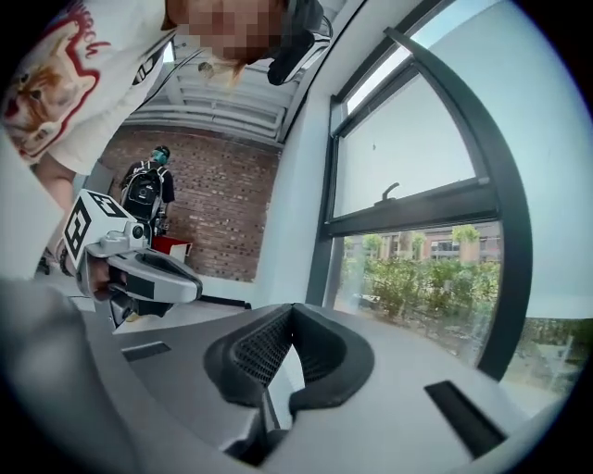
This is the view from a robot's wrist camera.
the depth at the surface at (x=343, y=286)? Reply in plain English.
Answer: 80.2 cm from the camera.
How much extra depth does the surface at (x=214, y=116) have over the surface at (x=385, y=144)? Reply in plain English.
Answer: 91.3 cm behind.
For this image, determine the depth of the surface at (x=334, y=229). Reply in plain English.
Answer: The depth is 86.9 cm.
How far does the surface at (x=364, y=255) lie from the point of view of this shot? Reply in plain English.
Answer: Its depth is about 69.7 cm.
